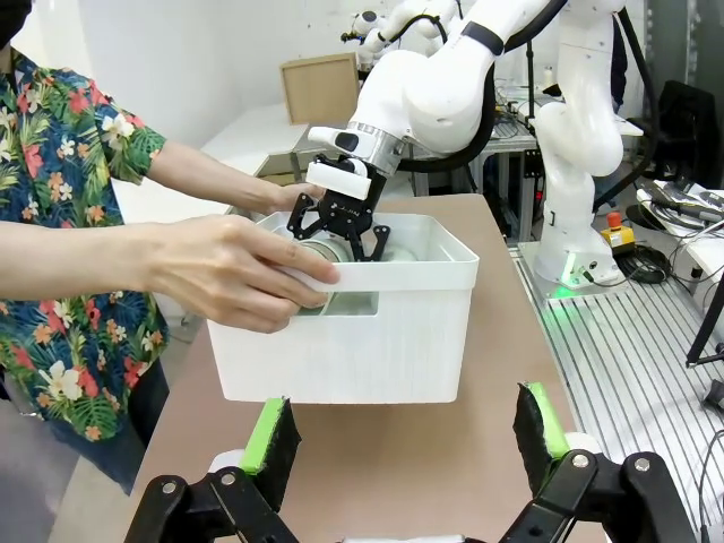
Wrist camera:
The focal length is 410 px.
1. How far away from the viewer does the spot at pixel (698, 309) sit in metres? Round it. Format: JSON
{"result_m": 0.8}
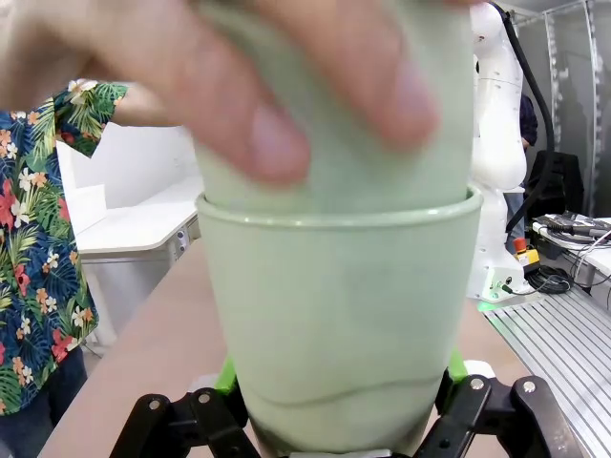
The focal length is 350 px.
2. How far away from the viewer does the spot at pixel (481, 33) sit in metres? Round it. Format: JSON
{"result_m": 0.6}
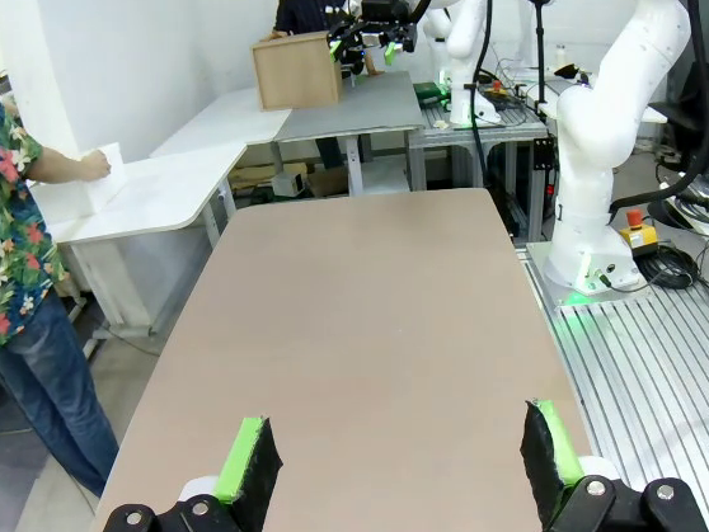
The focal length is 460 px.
3. How far away from the viewer does the spot at pixel (365, 122) sit in metres? Round it. Format: JSON
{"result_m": 1.9}
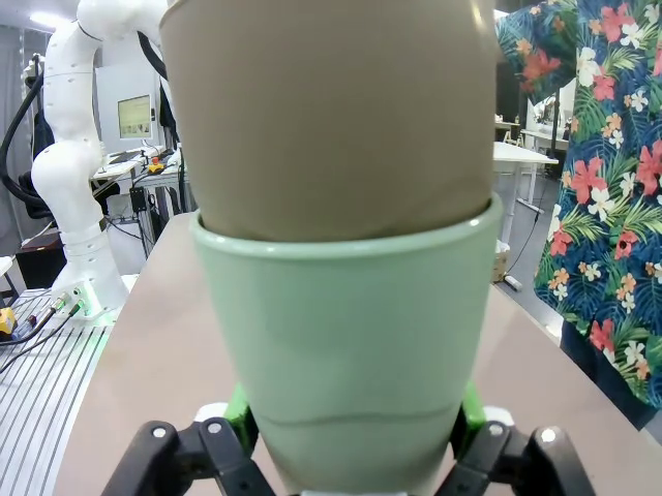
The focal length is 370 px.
4. How far away from the viewer does the spot at pixel (86, 224) sit in metres? Round it. Format: JSON
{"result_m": 0.7}
